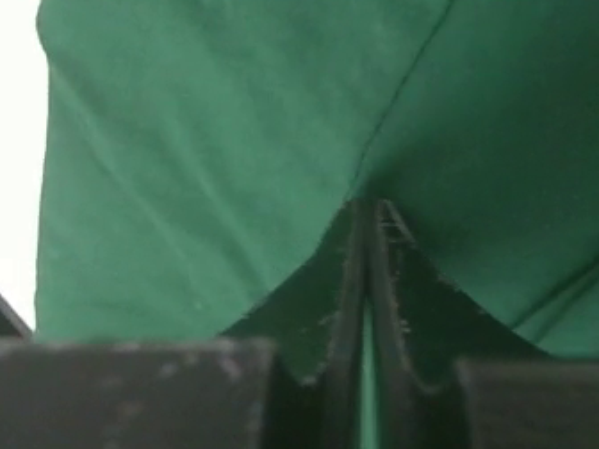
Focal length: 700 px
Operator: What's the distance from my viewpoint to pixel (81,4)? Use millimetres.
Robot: 152 millimetres
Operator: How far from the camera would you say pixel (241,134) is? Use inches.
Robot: 6.0 inches
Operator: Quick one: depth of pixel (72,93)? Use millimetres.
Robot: 166 millimetres
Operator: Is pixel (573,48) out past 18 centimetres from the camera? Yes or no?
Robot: No
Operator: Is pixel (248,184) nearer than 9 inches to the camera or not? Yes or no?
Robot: Yes
